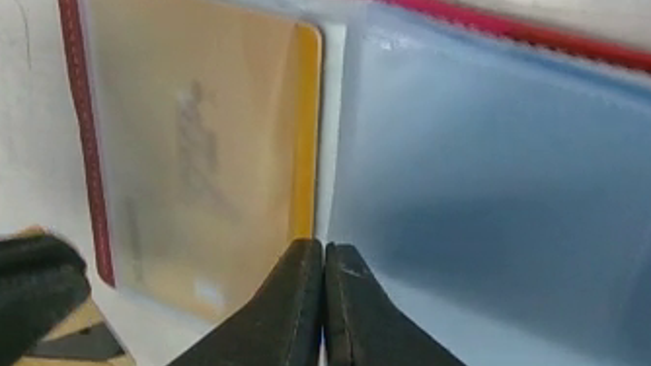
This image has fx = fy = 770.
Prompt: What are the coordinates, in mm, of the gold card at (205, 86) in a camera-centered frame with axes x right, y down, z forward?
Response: (-27, -15, 155)

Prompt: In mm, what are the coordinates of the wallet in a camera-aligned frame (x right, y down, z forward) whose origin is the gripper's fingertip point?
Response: (44, -11, -22)

